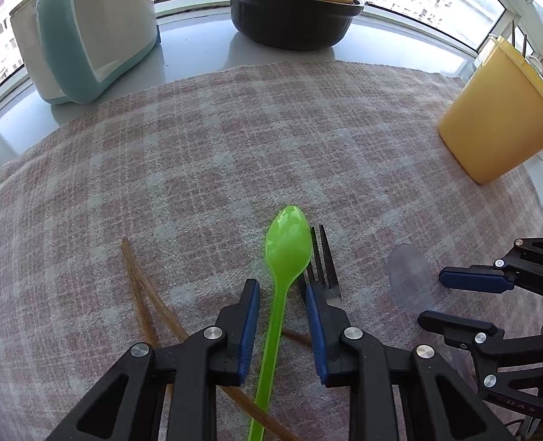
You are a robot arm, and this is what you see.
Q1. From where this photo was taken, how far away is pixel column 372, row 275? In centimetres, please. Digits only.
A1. 14.0

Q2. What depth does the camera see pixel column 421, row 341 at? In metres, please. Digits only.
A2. 0.126

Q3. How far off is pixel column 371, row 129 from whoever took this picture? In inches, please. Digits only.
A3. 7.5

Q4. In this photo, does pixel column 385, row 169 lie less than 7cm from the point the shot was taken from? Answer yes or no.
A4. no

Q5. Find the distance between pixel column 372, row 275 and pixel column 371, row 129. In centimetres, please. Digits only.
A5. 12.9

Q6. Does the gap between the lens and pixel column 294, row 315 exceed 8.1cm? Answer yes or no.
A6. yes

